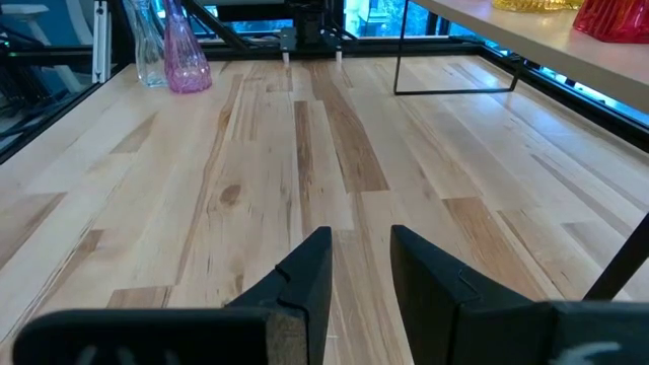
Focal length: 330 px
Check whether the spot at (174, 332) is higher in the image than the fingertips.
No.
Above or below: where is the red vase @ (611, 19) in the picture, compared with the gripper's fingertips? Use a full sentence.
The red vase @ (611, 19) appears above the gripper's fingertips in the picture.
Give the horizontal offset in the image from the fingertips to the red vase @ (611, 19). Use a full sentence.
The arm's lateral step to align the jaws with the red vase @ (611, 19) is 6.7in to the right.
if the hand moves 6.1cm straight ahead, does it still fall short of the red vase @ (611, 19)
yes
